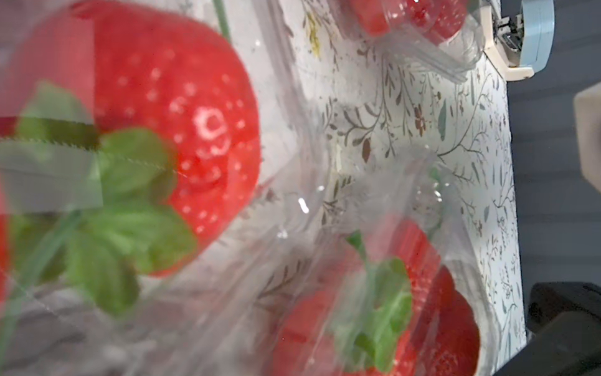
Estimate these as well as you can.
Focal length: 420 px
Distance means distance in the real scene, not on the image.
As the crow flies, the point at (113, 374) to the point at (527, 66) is 52.7 cm.
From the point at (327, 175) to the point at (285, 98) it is 3.3 cm.
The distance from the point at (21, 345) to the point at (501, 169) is 50.0 cm.
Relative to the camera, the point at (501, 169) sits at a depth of 48.2 cm.
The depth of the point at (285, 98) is 13.7 cm.
